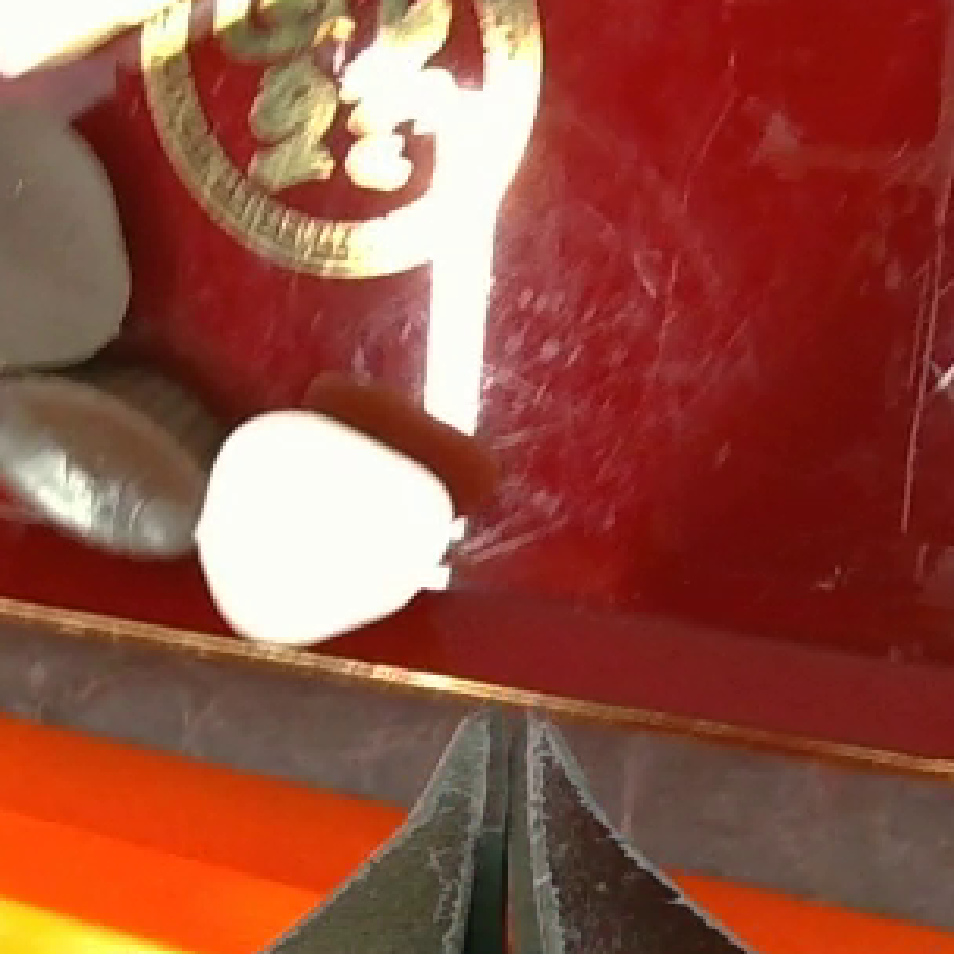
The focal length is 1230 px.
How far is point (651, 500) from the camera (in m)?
0.176
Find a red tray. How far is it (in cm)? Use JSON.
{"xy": [892, 290], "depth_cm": 15.8}
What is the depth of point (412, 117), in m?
0.163
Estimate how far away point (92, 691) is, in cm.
21.6
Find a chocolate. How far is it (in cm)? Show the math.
Position in the image: (105, 450)
Edge pixels: (69, 534), (116, 365)
Span in the image = √((116 − 69)² + (534 − 365)²) = 175 px
Physical span ≈ 2.6 cm
Depth = focal length × physical span / span in the image = 1230 × 2.6 / 175 = 18.3 cm
